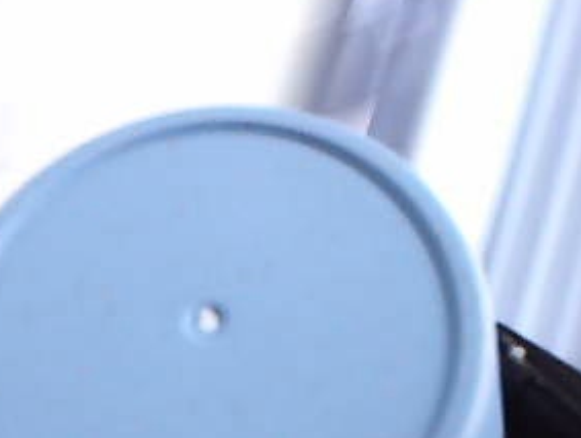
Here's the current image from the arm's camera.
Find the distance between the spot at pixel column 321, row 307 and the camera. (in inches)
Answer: 3.8
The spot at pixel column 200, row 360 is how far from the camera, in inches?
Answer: 3.7
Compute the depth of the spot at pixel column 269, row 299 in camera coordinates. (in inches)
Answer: 3.8
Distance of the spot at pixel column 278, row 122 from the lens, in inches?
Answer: 4.2
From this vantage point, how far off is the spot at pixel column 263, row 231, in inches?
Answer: 4.0
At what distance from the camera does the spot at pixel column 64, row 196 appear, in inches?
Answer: 4.1
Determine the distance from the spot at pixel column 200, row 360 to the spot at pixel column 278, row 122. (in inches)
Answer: 1.2
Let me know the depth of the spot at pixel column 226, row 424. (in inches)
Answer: 3.6
